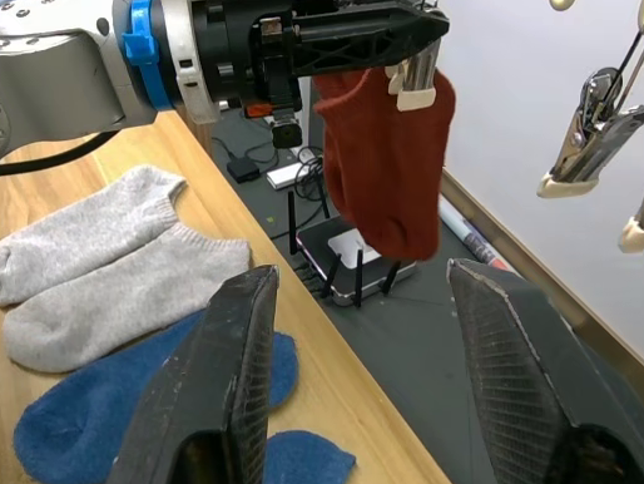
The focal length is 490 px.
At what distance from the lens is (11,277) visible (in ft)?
1.25

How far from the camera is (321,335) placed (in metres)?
0.37

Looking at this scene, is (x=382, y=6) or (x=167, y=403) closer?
(x=167, y=403)

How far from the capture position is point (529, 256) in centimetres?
120.3

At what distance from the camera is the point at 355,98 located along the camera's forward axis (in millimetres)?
316

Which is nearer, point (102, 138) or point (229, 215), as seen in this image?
point (102, 138)

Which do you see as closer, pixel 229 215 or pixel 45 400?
pixel 45 400

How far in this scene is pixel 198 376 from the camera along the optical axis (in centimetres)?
6.6

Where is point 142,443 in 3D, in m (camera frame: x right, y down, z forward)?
(-0.022, 0.024, 0.060)

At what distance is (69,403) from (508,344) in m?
0.32

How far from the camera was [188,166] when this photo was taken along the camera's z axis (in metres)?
0.49

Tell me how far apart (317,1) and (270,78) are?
1.82 inches

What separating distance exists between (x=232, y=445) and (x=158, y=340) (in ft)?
1.02

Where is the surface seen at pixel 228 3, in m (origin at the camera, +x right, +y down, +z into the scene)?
(-0.041, -0.106, 0.211)

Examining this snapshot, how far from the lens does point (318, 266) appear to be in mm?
1192

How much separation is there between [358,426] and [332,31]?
242 millimetres

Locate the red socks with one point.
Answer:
[387,157]

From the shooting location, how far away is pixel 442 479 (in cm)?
30.6
